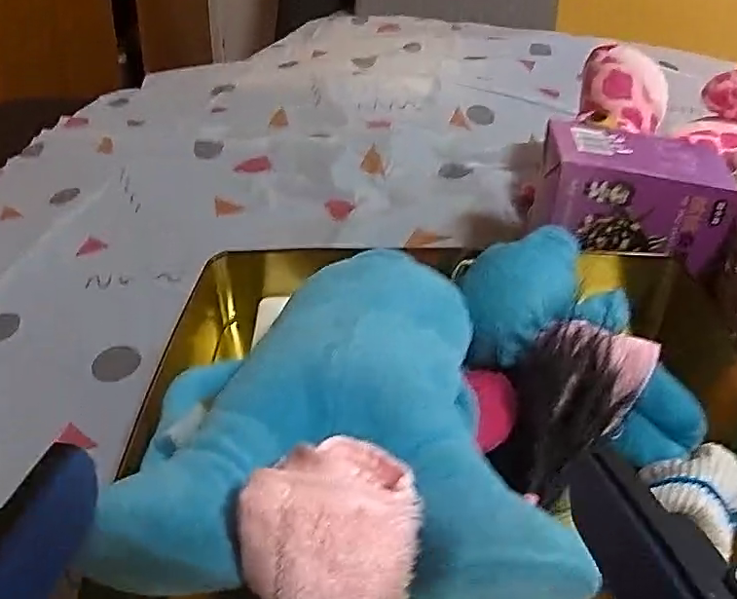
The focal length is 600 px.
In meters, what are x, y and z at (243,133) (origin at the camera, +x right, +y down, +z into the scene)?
(-0.123, -0.164, 0.569)

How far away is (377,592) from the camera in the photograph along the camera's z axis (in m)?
0.151

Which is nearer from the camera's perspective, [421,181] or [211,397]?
[211,397]

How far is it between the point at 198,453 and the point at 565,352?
18.0cm

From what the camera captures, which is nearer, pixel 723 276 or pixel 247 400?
pixel 247 400

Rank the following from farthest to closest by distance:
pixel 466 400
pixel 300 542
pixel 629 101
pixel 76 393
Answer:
pixel 629 101, pixel 76 393, pixel 466 400, pixel 300 542

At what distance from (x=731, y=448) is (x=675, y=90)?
23.99 inches

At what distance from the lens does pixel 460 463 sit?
0.189 m

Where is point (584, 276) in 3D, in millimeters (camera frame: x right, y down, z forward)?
(127, -13, 334)

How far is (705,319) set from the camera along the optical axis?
0.293 metres

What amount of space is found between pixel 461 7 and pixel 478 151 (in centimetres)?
59.0

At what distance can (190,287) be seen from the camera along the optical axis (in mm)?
393

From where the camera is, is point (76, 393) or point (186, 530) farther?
point (76, 393)

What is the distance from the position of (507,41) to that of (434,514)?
0.770 metres

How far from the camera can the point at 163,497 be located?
0.552ft

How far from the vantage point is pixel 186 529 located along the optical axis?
16.3 centimetres

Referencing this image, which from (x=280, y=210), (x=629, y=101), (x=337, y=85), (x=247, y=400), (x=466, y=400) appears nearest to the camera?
(x=247, y=400)

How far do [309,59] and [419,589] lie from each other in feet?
2.375

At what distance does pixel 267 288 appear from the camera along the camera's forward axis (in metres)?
0.336

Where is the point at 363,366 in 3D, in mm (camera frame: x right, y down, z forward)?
(-2, 24, 210)

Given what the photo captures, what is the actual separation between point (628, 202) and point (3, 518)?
0.329 meters

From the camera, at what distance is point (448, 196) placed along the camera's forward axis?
1.562ft

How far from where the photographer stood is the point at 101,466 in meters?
0.274
